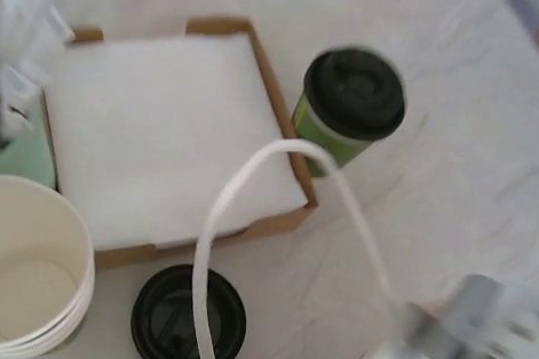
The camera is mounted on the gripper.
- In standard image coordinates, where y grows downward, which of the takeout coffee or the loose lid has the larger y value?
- The loose lid
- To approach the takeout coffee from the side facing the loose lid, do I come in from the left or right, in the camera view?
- Left
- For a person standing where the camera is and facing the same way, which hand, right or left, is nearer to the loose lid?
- Left
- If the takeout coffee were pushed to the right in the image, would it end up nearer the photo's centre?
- No
